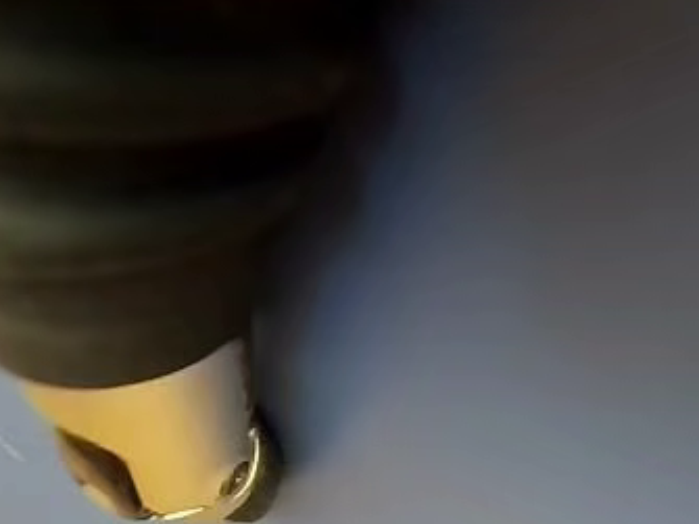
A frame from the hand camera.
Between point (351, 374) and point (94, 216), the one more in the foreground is point (94, 216).
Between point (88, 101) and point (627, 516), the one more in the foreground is point (88, 101).
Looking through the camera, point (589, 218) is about 9.1 centimetres away.
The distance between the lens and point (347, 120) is 10.4 centimetres.
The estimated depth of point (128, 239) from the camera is 8.8 centimetres.
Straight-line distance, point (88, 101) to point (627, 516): 11.4 centimetres.
